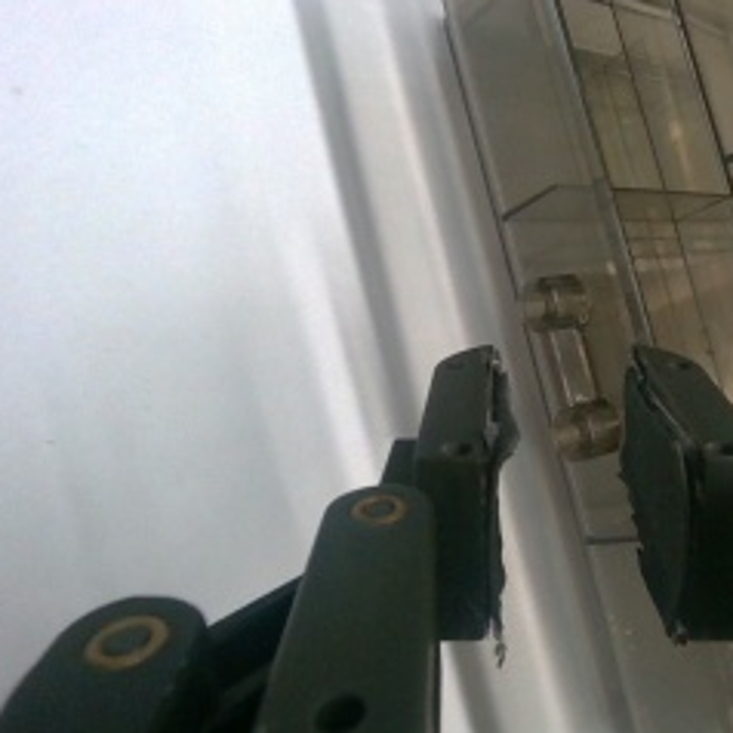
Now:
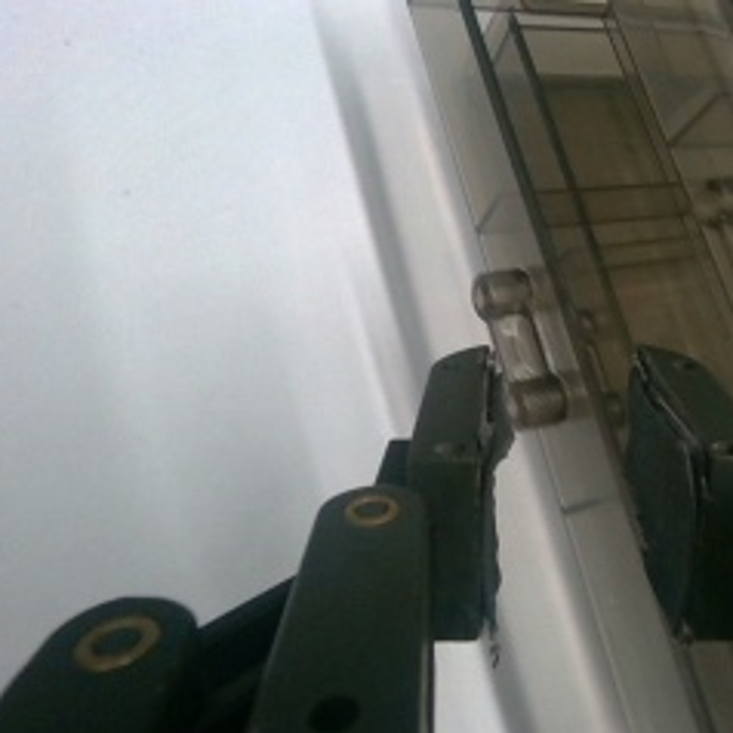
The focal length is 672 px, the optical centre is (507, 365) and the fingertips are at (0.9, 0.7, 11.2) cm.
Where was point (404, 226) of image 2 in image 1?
[375, 186]
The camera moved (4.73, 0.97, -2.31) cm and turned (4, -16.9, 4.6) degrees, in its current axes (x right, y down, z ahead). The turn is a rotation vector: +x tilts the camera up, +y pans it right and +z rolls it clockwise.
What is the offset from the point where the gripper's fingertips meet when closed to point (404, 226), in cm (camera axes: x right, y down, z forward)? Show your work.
Same point in image 1: (375, 186)
Lens distortion: small
With the camera's turn undone = (375, 186) rotated by (-4, 16.9, -4.6) degrees = (564, 241)
Shift in x = 564 - 404 = 160 px
Pixels from centre = 564 - 507 = 57 px
Depth = (focal length * move right - pixels from centre * move ahead) / shift = (672 * 4.73 - 57 * (-2.31)) / 160 = (3178.56 - (-131.67)) / 160 = 3310.23 / 160 = 20.7 cm
Right of the camera = (x - centre x) * depth / focal length = (404 - 507) * 20.7 / 672 = -3.2 cm
Down from the camera = (y - centre y) * depth / focal length = (226 - 365) * 20.7 / 672 = -4.3 cm
Offset = (right, down, depth) - fingertips = (-3.2, -4.3, 20.7) - (0.9, 0.7, 11.2) = (-4.1, -5.0, 9.5) cm
Between the fingers? no
